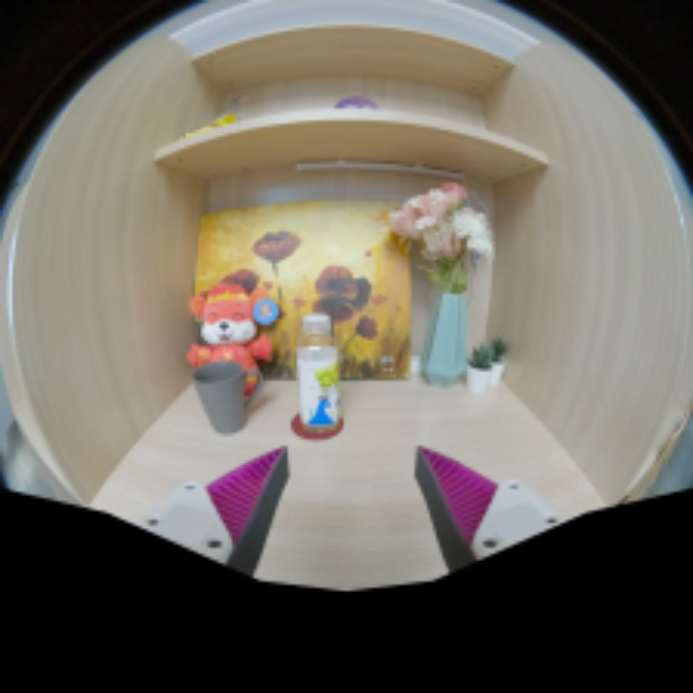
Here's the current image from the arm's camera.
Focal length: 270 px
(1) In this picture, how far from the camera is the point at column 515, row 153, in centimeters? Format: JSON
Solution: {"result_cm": 31.2}
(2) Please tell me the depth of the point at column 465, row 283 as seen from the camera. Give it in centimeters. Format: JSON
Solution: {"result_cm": 48.5}
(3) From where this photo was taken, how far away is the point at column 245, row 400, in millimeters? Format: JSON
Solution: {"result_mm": 513}
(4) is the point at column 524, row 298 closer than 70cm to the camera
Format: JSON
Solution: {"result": true}
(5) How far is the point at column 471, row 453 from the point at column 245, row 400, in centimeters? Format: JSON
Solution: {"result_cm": 42.7}
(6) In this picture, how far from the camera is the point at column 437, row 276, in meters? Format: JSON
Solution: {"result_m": 0.508}
